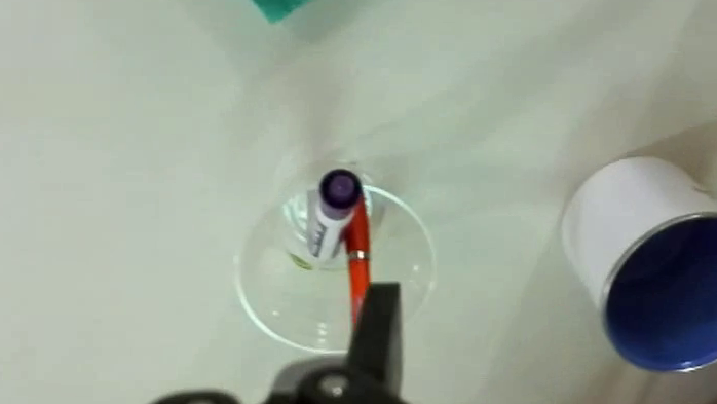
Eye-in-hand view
Of the mug at (619, 213) and the point at (217, 366), the more distant from the viewpoint is the point at (217, 366).
Of the point at (552, 205) and the marker at (332, 220), the more distant from the viewpoint is the point at (552, 205).
Of the point at (611, 246) and the point at (120, 237), the more distant from the viewpoint is the point at (120, 237).
The distance from the camera to the point at (520, 117) is 41.4 cm.
The point at (161, 84) lies at roughly 39.6 cm from the camera.
The depth of the point at (594, 227) is 39.4 cm.
The real-world distance between the point at (611, 246) and the point at (161, 84) is approximately 24.0 cm.
Straight-line distance, the mug at (619, 213) to the marker at (332, 220): 15.3 cm.
